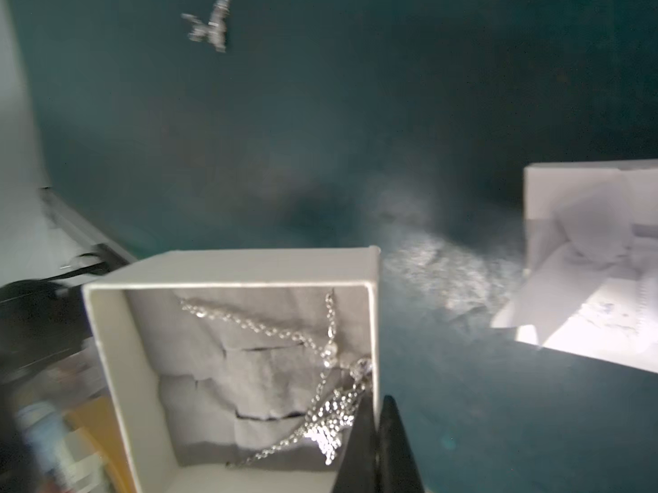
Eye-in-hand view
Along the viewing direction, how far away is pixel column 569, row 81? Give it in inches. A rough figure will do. About 5 in.
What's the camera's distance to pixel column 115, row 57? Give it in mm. 364 mm from the camera.
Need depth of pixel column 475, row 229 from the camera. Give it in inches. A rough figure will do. It's roughly 6 in from the lens.
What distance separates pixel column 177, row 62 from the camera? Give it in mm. Depth: 292 mm.
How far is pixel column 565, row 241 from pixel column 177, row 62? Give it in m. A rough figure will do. Around 0.33 m.
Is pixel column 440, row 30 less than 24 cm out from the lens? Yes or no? Yes
